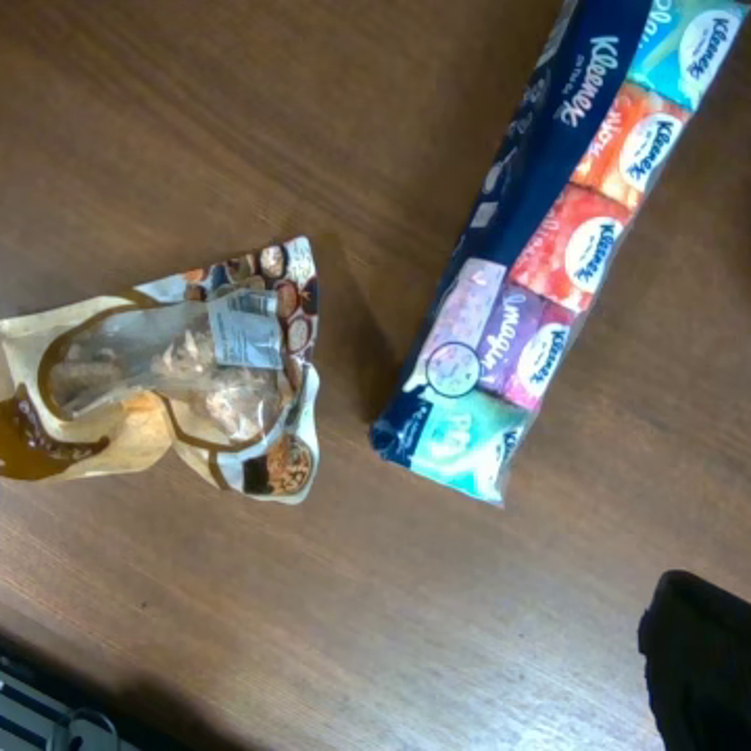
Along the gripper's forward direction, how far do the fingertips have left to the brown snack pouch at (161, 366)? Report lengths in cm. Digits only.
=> 25
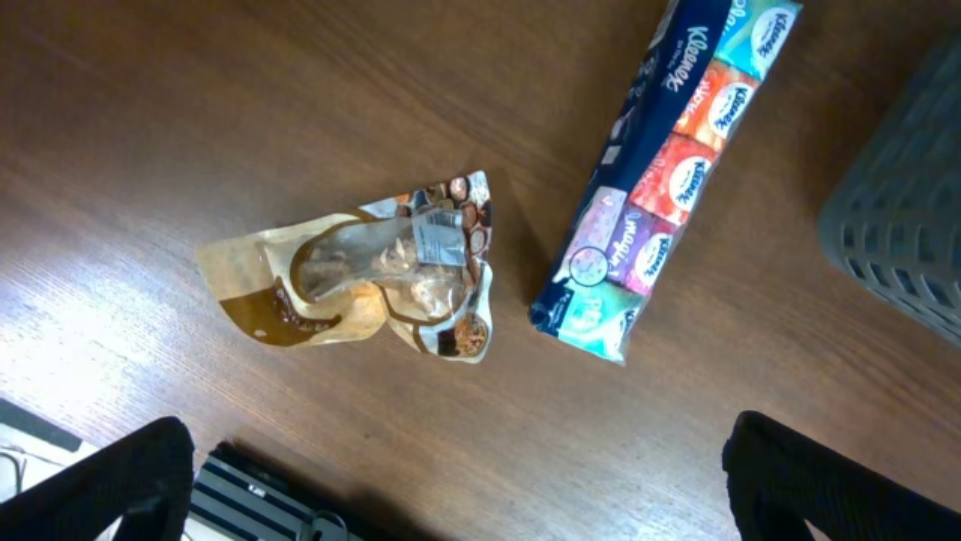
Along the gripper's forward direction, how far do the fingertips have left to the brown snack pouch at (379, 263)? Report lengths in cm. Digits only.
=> 25
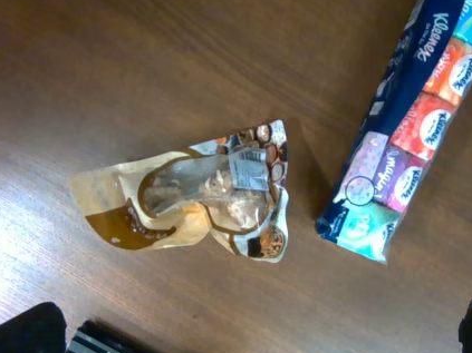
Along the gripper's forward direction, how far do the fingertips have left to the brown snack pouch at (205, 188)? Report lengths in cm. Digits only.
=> 25
